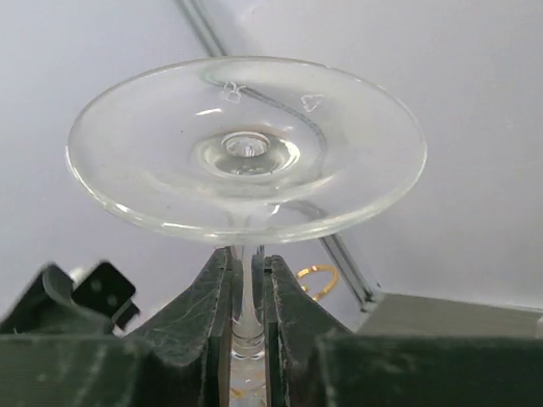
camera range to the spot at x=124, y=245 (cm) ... 70.3
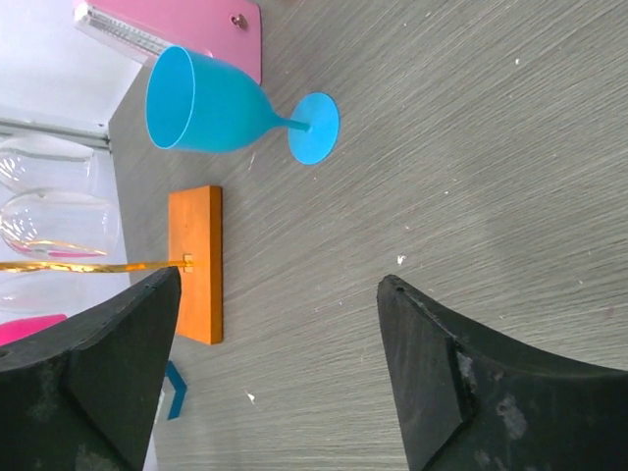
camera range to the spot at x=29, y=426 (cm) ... 6.2
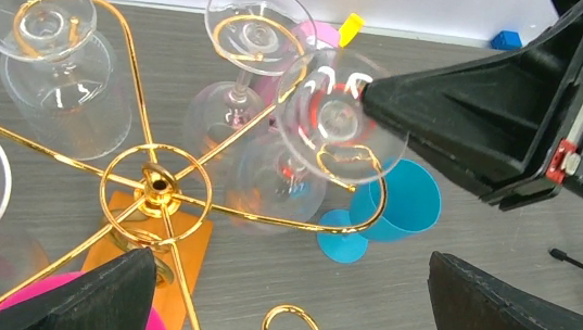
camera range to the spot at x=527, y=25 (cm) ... 89.5
